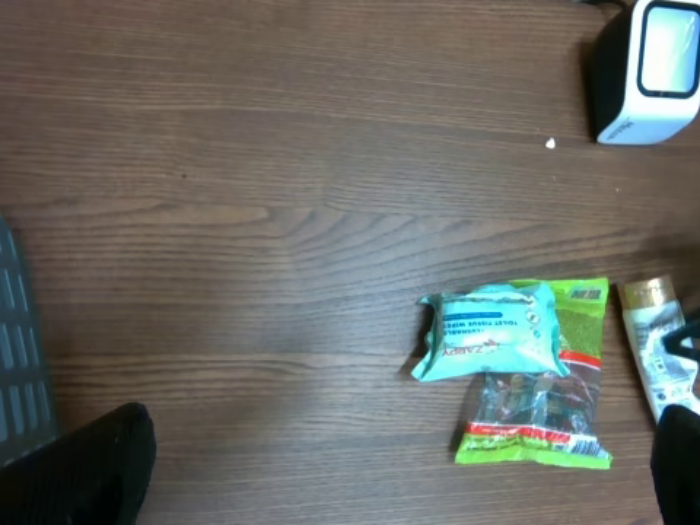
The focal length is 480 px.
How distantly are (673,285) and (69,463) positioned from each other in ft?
1.782

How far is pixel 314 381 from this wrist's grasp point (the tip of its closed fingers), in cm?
31.5

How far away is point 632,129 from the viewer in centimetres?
44.0

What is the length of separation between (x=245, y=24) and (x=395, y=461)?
0.410 m

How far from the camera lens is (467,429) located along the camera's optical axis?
0.395 m

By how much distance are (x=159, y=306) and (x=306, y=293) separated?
11.7 centimetres

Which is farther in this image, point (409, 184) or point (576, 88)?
point (576, 88)

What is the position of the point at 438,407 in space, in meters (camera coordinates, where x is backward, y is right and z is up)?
(-0.411, 0.078, -0.128)

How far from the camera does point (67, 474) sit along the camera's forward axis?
75 millimetres

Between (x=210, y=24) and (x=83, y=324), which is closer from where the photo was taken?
(x=83, y=324)

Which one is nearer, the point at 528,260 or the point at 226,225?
the point at 226,225

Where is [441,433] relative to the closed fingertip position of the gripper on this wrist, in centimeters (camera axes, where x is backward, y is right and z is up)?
(-31.4, 7.2, -11.6)

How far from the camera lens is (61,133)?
40.4cm

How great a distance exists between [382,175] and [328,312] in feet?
0.441

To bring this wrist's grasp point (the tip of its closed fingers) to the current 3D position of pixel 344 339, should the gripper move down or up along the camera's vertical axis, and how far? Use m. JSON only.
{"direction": "down", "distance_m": 0.032}

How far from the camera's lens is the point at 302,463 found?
390 millimetres

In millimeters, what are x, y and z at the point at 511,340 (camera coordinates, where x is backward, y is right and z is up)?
(-375, 132, -64)

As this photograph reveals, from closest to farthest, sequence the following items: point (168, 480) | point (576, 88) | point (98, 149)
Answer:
point (168, 480), point (98, 149), point (576, 88)

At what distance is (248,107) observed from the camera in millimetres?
428

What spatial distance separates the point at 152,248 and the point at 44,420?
0.462ft

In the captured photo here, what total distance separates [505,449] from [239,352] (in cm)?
23.8

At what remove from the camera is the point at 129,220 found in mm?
400

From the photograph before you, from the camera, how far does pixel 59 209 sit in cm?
39.5

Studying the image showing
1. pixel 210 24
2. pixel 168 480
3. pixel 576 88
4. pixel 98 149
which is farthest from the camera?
pixel 576 88

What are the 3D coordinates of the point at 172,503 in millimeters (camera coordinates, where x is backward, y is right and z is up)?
(-374, -134, -185)

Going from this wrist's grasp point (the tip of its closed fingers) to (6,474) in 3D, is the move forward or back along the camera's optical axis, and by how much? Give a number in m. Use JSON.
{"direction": "back", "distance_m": 0.026}

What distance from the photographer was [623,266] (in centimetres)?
45.8
